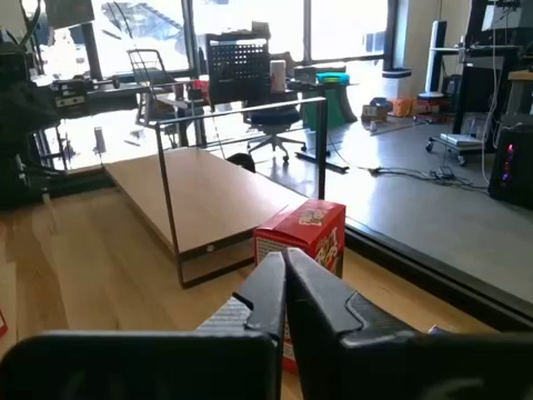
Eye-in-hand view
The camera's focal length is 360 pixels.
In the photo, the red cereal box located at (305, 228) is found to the right of the gripper.
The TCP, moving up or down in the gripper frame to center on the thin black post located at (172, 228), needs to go 11cm down.
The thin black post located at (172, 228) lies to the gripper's left.
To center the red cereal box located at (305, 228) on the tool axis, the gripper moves 3cm right and 5cm down.
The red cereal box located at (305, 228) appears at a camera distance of 25cm.
